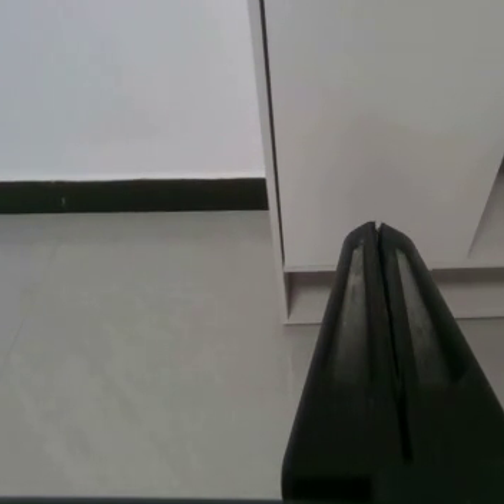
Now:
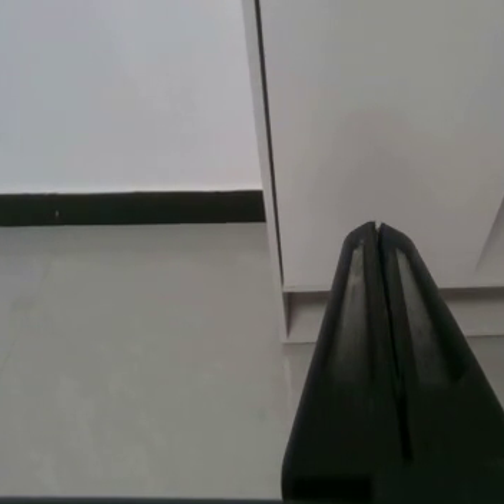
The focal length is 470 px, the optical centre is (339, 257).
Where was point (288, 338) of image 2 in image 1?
[289, 319]
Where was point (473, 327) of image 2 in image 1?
[466, 309]
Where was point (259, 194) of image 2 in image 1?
[263, 182]
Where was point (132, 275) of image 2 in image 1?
[136, 261]
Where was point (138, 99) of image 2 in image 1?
[142, 88]
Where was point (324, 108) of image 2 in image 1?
[324, 91]
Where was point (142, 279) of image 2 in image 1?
[146, 265]
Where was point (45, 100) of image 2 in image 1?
[51, 90]
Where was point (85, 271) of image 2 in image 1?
[90, 257]
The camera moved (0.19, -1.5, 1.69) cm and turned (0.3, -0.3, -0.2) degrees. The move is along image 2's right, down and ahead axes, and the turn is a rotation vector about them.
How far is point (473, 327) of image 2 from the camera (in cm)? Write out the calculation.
In image 1: (466, 309)
Lens distortion: small
With the camera's turn undone = (466, 309) rotated by (-0.3, 0.3, 0.2) degrees = (469, 312)
Parallax in y = 312 - 327 = -15 px
Pixels from centre = 312 - 257 = 55 px
Depth = (focal length · move down - pixels from centre · move ahead) / parallax = (470 · (-1.5) - 55 · 1.69) / (-15) = (-705 - 92.95) / (-15) = -797.95 / (-15) = 53.2 cm
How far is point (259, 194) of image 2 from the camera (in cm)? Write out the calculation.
In image 1: (263, 182)
Lens distortion: small
With the camera's turn undone = (263, 182) rotated by (-0.3, 0.3, 0.2) degrees = (266, 184)
Parallax in y = 184 - 194 = -10 px
Pixels from centre = 184 - 257 = -73 px
Depth = (focal length · move down - pixels from centre · move ahead) / parallax = (470 · (-1.5) - (-73) · 1.69) / (-10) = (-705 - (-123.37)) / (-10) = -581.63 / (-10) = 58.2 cm
